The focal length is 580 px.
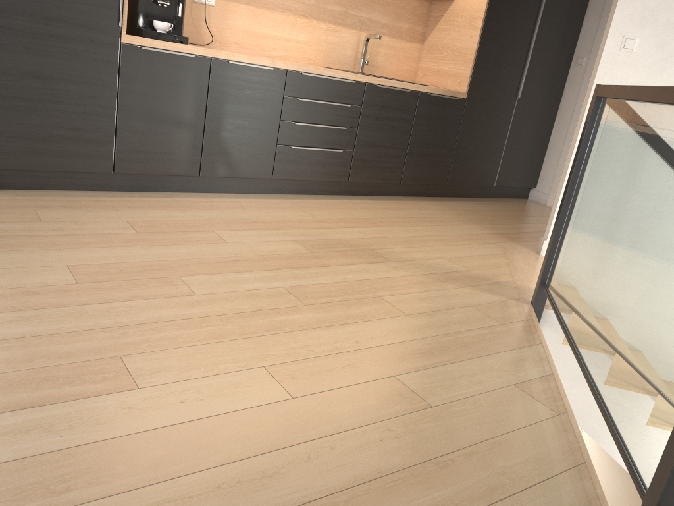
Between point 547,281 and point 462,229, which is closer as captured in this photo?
point 547,281

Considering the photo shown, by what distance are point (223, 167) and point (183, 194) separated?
29cm

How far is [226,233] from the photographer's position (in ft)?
9.64

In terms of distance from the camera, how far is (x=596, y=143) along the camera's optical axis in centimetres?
233

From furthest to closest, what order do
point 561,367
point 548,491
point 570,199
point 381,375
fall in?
point 561,367
point 570,199
point 381,375
point 548,491

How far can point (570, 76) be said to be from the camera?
5.13 m

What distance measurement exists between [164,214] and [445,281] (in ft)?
4.88

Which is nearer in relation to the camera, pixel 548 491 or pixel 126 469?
pixel 126 469

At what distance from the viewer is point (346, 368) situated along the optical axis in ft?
6.07

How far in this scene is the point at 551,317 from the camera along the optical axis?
2.76m

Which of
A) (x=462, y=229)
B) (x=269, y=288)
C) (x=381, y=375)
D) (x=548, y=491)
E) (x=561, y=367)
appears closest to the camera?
(x=548, y=491)

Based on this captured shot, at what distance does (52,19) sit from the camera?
2809 mm

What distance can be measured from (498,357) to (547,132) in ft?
12.1

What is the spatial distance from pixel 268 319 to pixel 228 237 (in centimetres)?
90

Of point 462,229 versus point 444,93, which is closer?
point 462,229

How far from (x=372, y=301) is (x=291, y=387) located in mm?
805

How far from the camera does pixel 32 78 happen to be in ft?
9.34

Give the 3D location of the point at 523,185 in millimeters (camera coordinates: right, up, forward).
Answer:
(1705, 616, 5333)

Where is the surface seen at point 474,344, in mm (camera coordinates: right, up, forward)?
(518, -342, 2193)

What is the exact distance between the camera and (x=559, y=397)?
1.91 m

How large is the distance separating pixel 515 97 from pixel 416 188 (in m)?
1.17

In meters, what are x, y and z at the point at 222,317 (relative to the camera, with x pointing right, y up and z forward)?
(-0.40, -0.22, 2.04)

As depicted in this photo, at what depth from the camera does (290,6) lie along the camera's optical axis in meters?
4.09
